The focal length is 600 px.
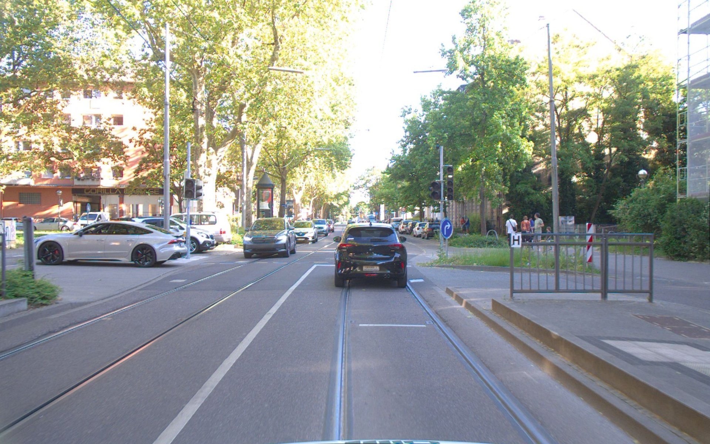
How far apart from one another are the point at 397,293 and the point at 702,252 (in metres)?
13.6

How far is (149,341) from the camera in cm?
776

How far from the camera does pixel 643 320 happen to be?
24.3ft

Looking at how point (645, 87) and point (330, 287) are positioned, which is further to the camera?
point (645, 87)

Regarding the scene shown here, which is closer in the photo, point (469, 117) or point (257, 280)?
point (257, 280)

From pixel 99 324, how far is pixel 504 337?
5.99 m

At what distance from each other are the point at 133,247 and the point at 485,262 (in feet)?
37.0

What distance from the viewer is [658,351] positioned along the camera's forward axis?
219 inches

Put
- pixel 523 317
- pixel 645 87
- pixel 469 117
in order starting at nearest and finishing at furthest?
pixel 523 317 < pixel 469 117 < pixel 645 87

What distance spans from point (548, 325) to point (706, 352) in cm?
160

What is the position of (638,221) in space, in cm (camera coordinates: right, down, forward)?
(1187, 11, 2549)

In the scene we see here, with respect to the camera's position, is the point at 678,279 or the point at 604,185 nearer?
the point at 678,279

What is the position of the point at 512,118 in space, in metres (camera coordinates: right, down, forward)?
(9.25, -5.83, 36.47)

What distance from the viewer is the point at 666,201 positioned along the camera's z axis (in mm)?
25321

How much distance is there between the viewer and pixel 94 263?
2044 cm

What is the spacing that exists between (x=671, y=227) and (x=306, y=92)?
19.0 m

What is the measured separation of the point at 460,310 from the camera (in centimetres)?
988

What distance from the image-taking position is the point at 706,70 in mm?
21324

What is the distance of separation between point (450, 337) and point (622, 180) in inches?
1651

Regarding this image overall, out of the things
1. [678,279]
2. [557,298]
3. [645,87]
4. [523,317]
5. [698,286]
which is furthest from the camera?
[645,87]

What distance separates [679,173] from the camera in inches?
909

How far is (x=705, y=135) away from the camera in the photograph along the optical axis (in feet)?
70.3

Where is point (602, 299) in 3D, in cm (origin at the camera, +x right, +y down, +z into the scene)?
(395, 126, 977)
